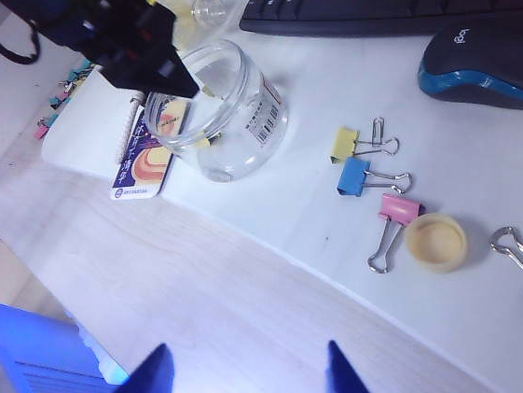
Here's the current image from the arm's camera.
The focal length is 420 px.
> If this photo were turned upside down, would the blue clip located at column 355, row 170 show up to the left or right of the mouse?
Right
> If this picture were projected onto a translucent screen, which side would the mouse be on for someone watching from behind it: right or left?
Left
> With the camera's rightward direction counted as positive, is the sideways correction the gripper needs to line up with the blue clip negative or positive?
Positive
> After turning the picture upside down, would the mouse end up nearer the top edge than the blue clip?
No
